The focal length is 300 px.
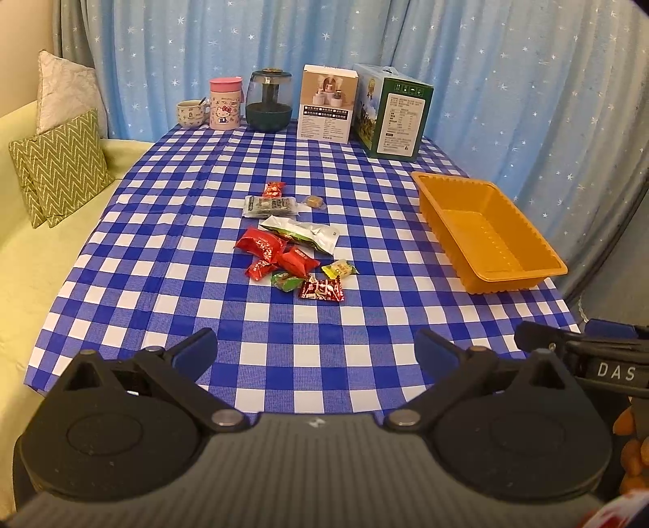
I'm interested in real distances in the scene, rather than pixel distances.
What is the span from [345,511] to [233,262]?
38.1 centimetres

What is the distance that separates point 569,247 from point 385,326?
119.1 centimetres

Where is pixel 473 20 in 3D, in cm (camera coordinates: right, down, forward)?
(50.2, -75.3, 64.0)

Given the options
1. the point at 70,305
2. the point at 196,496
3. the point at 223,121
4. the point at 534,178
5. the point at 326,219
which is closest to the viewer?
the point at 196,496

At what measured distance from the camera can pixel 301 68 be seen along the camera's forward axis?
2.953 ft

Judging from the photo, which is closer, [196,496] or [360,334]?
[196,496]

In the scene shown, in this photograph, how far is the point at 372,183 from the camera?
598mm

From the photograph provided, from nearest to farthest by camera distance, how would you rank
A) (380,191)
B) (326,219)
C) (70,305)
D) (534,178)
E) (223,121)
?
(70,305) → (326,219) → (380,191) → (223,121) → (534,178)

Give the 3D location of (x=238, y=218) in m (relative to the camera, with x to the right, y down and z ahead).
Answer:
(-0.123, -0.061, 0.468)

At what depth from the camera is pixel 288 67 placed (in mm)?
889

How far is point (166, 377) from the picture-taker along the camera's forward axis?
0.07 metres

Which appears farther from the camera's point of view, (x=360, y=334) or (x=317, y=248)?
(x=317, y=248)

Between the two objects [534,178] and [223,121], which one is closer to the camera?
[223,121]

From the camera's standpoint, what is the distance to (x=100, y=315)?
0.981 ft

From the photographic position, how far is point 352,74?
2.120 feet

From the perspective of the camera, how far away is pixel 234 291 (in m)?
0.36

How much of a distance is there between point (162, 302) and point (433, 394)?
1.120 feet

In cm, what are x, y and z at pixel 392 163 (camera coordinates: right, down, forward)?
(18.3, -22.4, 68.8)

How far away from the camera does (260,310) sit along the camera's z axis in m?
0.35

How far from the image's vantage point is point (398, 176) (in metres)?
0.64

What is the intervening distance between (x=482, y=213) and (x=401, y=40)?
2.066 feet

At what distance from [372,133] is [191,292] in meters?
0.54

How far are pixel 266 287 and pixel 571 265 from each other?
1.43m
